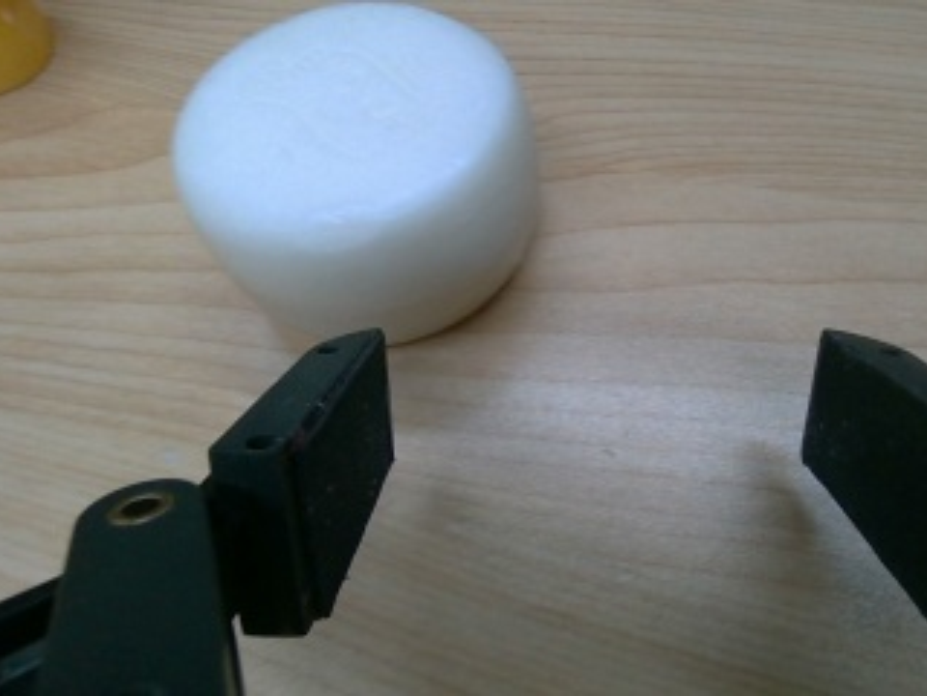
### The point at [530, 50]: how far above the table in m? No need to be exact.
0.00 m.

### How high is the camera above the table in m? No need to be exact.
0.11 m.

